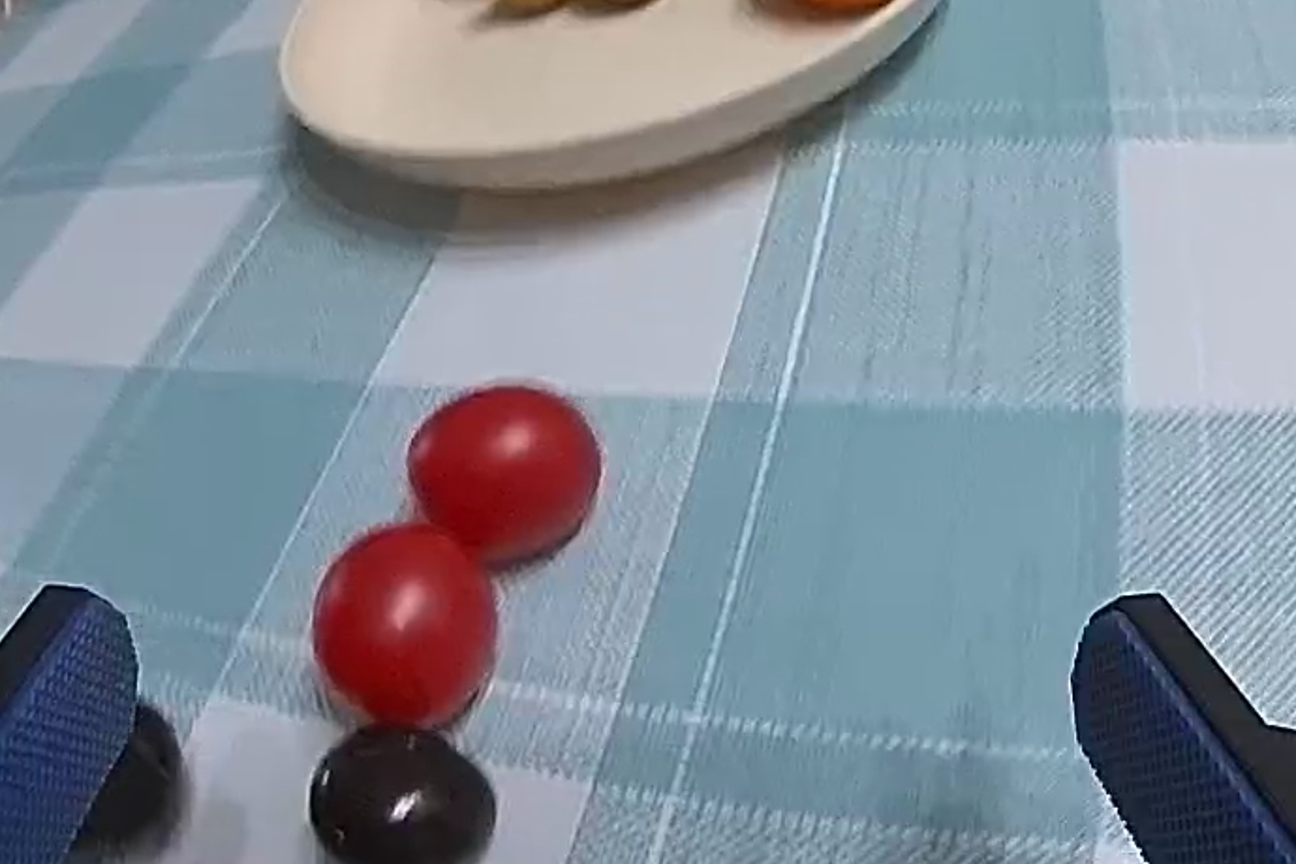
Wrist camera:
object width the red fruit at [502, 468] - 3.0 cm
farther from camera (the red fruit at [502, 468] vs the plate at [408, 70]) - The plate
